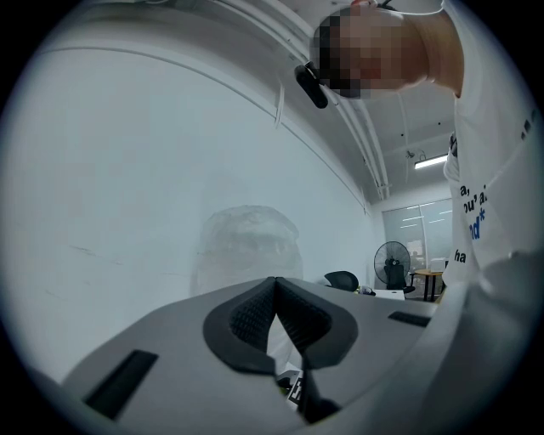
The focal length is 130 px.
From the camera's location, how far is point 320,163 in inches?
44.51

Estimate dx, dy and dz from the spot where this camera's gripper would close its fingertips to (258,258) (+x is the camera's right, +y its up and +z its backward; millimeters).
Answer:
(-34, -27, -120)

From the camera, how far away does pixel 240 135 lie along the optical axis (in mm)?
552

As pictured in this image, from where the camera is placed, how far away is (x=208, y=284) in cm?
20.8

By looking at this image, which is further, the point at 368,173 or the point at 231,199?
the point at 368,173

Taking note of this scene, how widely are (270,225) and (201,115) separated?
561mm

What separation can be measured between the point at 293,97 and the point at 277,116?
0.718m

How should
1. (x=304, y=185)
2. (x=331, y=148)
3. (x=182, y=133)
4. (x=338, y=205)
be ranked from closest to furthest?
(x=182, y=133)
(x=304, y=185)
(x=338, y=205)
(x=331, y=148)

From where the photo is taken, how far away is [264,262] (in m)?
0.234

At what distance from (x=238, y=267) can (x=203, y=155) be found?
0.426 meters

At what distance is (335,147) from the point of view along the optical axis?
1.690 metres

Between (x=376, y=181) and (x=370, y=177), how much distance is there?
0.449 metres

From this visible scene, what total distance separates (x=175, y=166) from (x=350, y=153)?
2653 millimetres

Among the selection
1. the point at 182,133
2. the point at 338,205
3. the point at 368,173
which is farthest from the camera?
the point at 368,173

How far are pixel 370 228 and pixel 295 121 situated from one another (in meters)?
2.974

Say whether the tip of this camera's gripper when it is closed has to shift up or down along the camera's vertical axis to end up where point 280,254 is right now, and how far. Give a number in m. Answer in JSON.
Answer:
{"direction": "down", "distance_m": 0.027}

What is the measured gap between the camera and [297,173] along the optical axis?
0.816m

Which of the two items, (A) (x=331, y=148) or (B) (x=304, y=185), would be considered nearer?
(B) (x=304, y=185)

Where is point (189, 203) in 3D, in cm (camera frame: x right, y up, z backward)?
(-26.7, 3.9, -36.7)

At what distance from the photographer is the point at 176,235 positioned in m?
0.325

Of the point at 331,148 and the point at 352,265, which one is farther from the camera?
the point at 331,148

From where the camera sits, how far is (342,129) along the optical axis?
159.9 cm

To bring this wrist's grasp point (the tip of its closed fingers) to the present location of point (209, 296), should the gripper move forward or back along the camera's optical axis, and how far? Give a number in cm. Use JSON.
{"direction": "back", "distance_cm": 3.8}

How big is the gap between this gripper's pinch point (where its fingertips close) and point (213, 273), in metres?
0.160

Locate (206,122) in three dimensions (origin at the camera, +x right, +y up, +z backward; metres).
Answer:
(-0.283, 0.395, -0.437)

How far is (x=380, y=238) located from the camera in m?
3.148

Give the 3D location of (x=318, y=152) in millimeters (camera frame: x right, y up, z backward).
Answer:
(436, 608, -1122)
